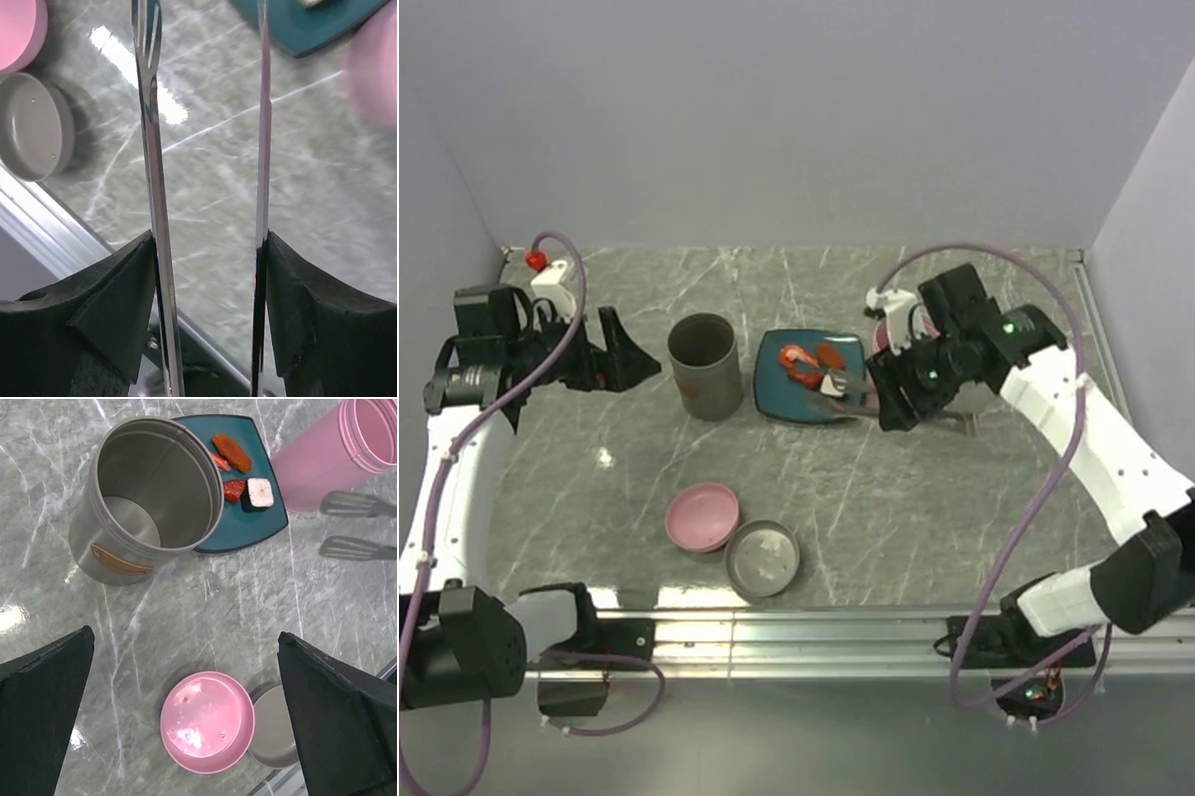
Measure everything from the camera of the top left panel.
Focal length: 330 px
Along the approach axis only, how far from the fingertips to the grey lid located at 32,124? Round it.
About 21 centimetres.

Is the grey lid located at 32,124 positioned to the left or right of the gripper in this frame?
Left.

